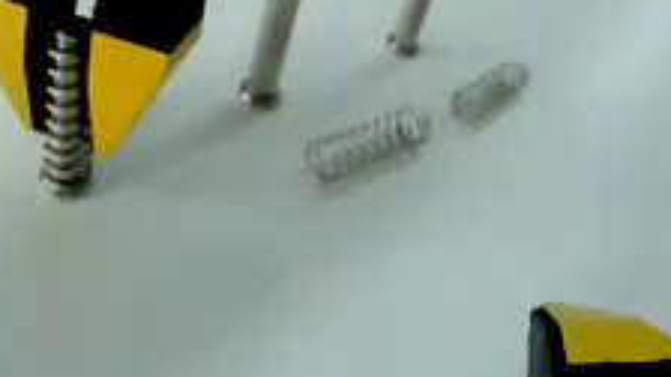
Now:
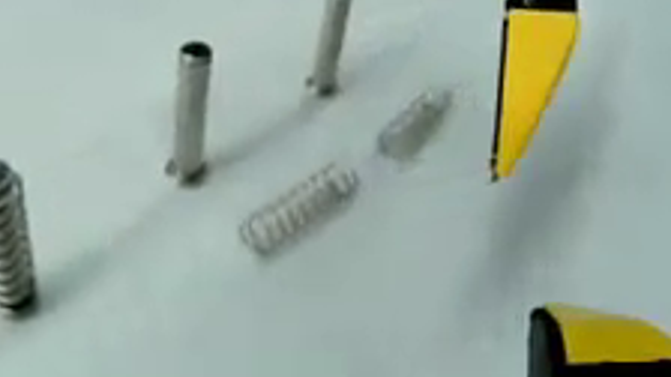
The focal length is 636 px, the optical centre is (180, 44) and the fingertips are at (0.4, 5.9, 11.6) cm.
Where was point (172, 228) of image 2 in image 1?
[237, 143]
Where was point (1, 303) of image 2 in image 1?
[53, 177]
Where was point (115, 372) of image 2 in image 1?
[159, 267]
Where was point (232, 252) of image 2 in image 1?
[295, 176]
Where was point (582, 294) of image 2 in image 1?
[604, 294]
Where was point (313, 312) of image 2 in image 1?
[367, 252]
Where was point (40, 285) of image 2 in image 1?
[95, 170]
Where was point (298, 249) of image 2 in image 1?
[360, 189]
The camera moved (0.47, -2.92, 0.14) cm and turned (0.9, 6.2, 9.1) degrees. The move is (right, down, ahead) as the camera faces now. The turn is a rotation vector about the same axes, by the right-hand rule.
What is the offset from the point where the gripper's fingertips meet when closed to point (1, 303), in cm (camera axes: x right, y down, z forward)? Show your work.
In image 1: (53, 177)
Lens distortion: too large to triangulate
Depth by eye ~ 18.1 cm
Right of the camera ~ -5.6 cm
Down from the camera ~ 8.1 cm
Offset = (right, down, depth) - fingertips = (-5.6, 8.1, 18.1) - (0.4, 5.9, 11.6) = (-6.0, 2.2, 6.5) cm
Would closing now pinch that exact spot? no
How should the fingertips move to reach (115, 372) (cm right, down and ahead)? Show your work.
In image 1: (159, 267)
Lens distortion: too large to triangulate
Depth by eye ~ 17.0 cm
Right of the camera ~ -1.9 cm
Down from the camera ~ 9.8 cm
Offset = (right, down, depth) - fingertips = (-1.9, 9.8, 17.0) - (0.4, 5.9, 11.6) = (-2.3, 3.9, 5.4) cm
Would closing now pinch that exact spot? no
